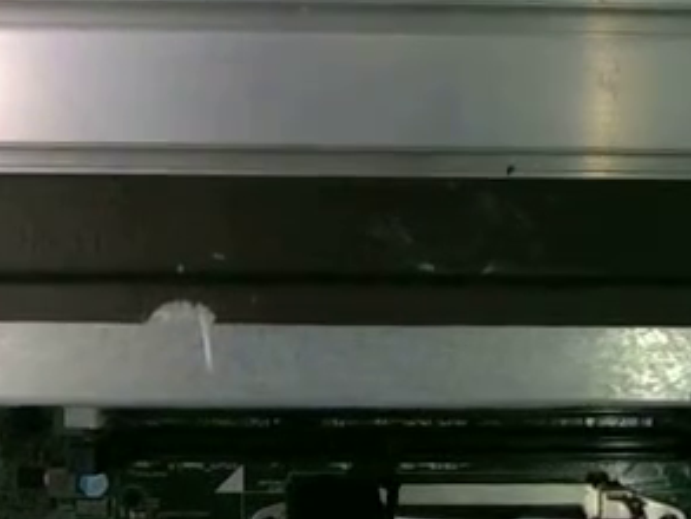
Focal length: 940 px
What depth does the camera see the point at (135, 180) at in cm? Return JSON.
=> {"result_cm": 7.3}
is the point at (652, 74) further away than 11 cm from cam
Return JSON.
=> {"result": true}
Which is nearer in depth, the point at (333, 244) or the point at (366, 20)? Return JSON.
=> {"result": "point at (333, 244)"}
